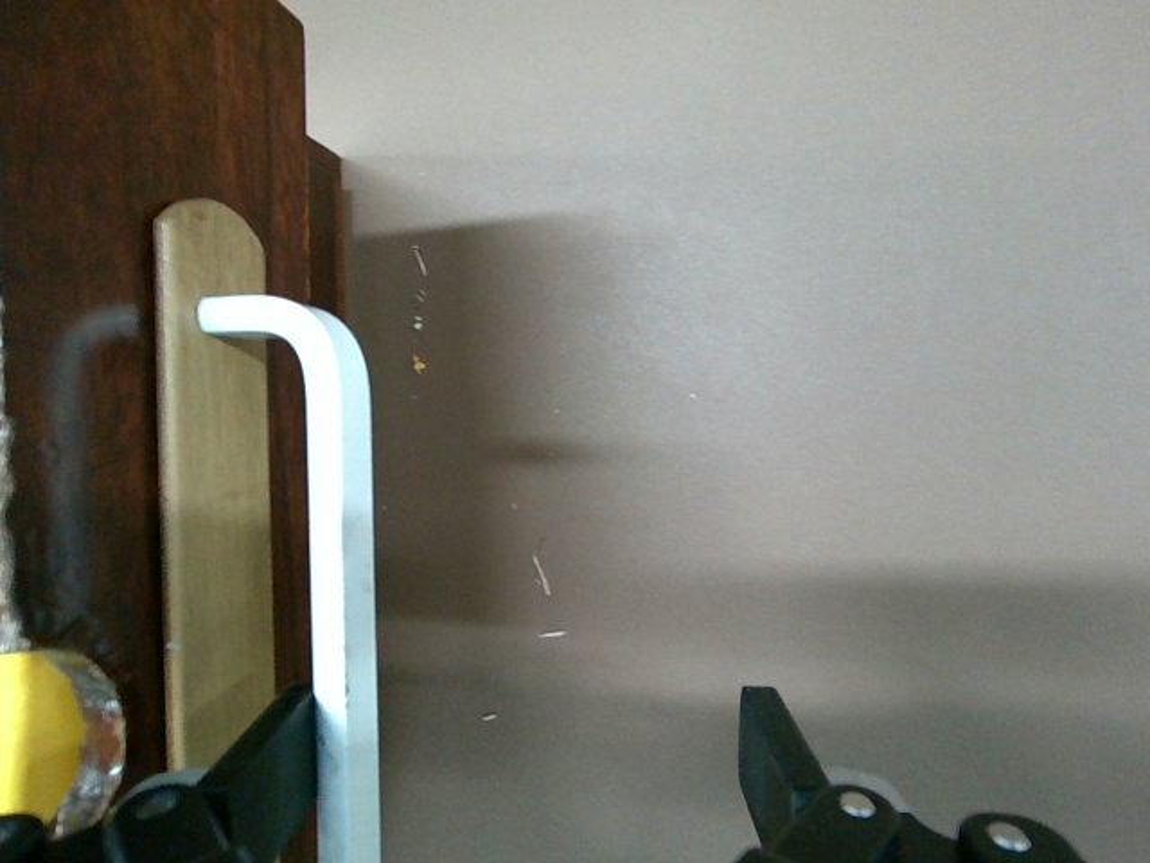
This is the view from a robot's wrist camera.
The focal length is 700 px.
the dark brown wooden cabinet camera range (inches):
5.5
